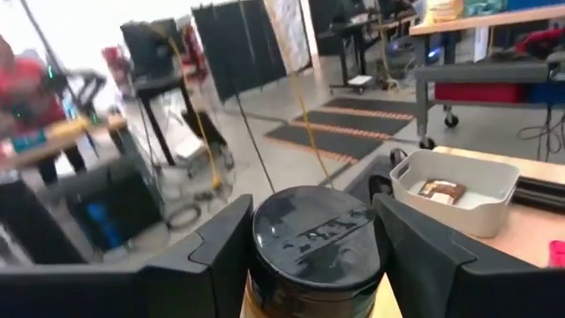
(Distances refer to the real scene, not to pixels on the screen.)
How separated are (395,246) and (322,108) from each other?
12.849ft

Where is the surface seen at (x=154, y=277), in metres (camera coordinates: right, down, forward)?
(-0.019, 0.017, 0.042)

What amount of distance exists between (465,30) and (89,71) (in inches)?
114.32

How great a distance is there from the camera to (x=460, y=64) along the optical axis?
2.007 meters

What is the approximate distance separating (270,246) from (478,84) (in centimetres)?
237.0

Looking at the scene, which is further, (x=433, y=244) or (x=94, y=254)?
(x=94, y=254)

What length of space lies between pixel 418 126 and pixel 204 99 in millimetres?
3468

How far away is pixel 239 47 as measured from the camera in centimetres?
481.9

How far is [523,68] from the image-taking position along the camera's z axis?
1708mm

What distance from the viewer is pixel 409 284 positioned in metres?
0.079

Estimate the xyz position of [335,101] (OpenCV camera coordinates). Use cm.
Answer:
(70.9, -85.4, 403.8)

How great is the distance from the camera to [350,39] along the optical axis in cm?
402.2

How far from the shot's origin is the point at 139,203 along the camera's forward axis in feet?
7.022

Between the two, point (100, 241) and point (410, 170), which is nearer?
point (410, 170)

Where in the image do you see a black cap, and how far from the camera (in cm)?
[265, 265], 8.0 cm

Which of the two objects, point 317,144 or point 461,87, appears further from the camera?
point 317,144

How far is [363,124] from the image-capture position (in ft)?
10.232

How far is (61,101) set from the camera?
221.5cm
